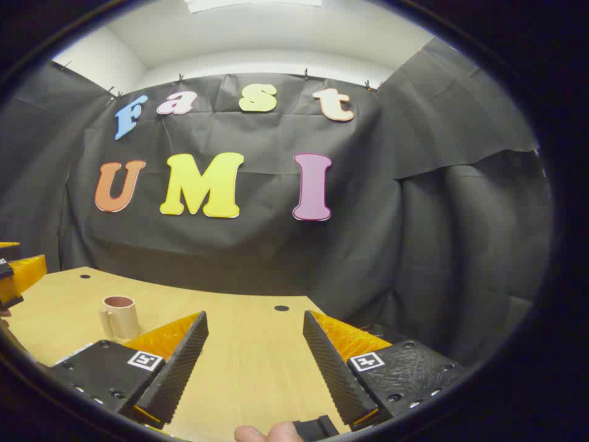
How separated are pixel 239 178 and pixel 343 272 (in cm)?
59.3

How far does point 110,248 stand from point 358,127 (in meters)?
1.34

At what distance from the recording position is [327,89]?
0.92m

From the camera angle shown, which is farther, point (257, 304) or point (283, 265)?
point (283, 265)

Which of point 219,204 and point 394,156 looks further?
point 394,156

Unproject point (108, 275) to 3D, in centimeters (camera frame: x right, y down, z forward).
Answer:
(-80.3, 27.9, 54.2)

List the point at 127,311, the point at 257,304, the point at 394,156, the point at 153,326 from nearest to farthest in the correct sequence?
1. the point at 127,311
2. the point at 153,326
3. the point at 257,304
4. the point at 394,156

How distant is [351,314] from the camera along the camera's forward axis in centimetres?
73.6

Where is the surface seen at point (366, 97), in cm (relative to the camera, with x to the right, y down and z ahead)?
(47.7, -82.5, 90.2)

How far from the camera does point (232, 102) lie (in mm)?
822

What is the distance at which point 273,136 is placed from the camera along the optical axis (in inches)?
31.60

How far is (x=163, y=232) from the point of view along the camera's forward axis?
2.131ft

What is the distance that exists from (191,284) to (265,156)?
0.67 m

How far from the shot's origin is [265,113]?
83.7 cm

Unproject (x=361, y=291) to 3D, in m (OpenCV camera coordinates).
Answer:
(0.291, 0.323, 0.741)

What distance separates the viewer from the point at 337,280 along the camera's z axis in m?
0.75

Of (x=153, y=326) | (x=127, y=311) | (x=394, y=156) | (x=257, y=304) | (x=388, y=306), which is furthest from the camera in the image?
(x=394, y=156)

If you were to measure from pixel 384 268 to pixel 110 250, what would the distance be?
1215 millimetres

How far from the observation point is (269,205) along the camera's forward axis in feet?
2.39

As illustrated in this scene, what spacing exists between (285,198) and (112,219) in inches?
31.00

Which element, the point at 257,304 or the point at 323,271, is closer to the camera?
the point at 257,304

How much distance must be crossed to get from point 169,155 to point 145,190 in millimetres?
215

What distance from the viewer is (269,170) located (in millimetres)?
760
